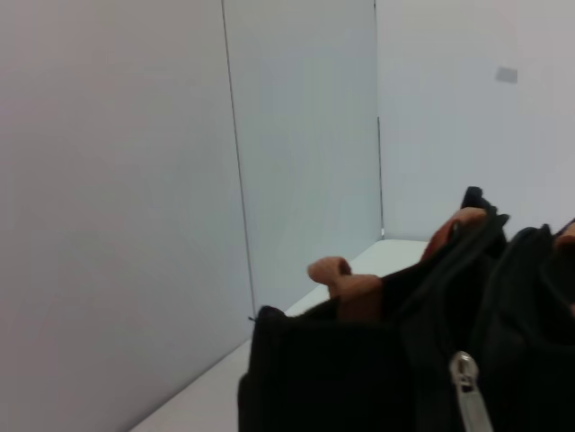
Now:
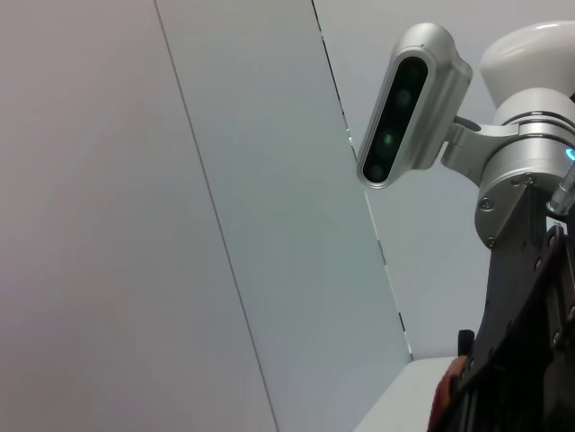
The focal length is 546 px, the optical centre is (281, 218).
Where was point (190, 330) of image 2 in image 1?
[188, 156]
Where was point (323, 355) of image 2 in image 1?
[307, 215]
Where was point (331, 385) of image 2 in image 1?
[308, 244]
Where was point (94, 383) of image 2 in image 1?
[91, 180]
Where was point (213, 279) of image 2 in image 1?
[218, 112]
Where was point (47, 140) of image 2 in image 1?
out of view
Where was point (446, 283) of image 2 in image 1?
[437, 175]
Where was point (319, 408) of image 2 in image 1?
[293, 260]
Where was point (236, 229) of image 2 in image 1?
[250, 68]
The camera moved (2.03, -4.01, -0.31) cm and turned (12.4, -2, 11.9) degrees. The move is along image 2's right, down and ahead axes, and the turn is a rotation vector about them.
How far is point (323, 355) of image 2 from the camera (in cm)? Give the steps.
In image 1: (307, 215)
Lens distortion: small
Corrected for the turn = (307, 215) rotated by (-12.4, 2, -11.9) degrees = (338, 327)
Parallax in y = 327 - 355 = -28 px
Pixels from centre = 327 - 218 = 109 px
Depth = (focal length * move down - pixels from centre * move ahead) / parallax = (546 * (-4.01) - 109 * (-0.31)) / (-28) = (-2189.46 - (-33.79)) / (-28) = -2155.67 / (-28) = 77.0 cm
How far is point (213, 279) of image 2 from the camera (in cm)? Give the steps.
In image 1: (218, 112)
Lens distortion: small
Corrected for the turn = (218, 112) rotated by (-12.4, 2, -11.9) degrees = (230, 244)
Parallax in y = 244 - 279 = -35 px
Pixels from centre = 244 - 218 = 26 px
Depth = (focal length * move down - pixels from centre * move ahead) / parallax = (546 * (-4.01) - 26 * (-0.31)) / (-35) = (-2189.46 - (-8.06)) / (-35) = -2181.4 / (-35) = 62.3 cm
